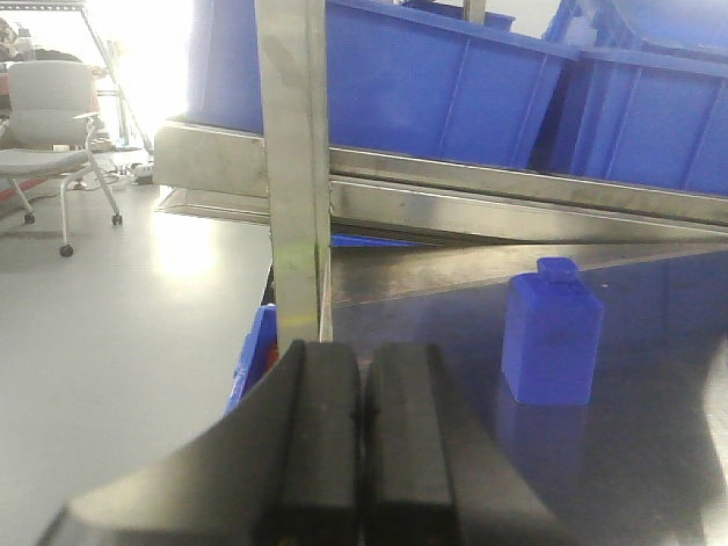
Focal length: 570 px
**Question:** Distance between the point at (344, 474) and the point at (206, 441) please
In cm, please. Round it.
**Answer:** Straight line: 2 cm.

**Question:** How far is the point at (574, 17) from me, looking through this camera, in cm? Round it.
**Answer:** Estimated at 82 cm.

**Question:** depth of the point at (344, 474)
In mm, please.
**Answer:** Depth: 77 mm.

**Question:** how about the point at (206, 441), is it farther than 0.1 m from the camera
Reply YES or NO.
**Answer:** NO

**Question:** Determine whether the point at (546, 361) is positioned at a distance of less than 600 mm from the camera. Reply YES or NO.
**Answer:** YES

